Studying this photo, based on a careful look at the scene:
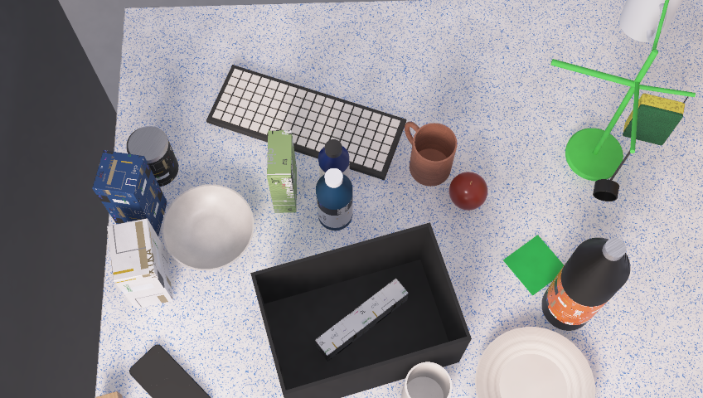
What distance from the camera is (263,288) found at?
4.827 ft

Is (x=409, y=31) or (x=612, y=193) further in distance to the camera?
(x=409, y=31)

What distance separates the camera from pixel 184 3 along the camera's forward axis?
105.66 inches

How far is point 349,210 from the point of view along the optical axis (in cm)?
155.3

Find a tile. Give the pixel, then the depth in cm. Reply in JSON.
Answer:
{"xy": [534, 264], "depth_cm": 158.3}

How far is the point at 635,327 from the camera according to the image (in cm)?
154.3

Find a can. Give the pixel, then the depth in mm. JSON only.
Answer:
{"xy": [154, 152], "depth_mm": 1547}

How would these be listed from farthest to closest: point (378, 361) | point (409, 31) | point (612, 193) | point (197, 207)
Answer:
point (409, 31), point (197, 207), point (378, 361), point (612, 193)

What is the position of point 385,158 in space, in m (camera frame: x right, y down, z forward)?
(0.062, -0.075, 1.647)

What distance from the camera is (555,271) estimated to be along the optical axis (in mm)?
1578

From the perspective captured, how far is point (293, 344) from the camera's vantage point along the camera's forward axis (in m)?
1.527

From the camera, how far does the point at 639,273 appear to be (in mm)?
1580

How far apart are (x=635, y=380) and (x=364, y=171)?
59.9 centimetres

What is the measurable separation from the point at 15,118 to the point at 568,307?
984 mm

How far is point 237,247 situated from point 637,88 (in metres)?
0.729

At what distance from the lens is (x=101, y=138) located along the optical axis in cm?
207.6

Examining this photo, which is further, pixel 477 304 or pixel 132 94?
pixel 132 94

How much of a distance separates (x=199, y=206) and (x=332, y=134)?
28.2 cm

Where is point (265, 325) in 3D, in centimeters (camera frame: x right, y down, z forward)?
(-13.3, 19.5, 136.9)
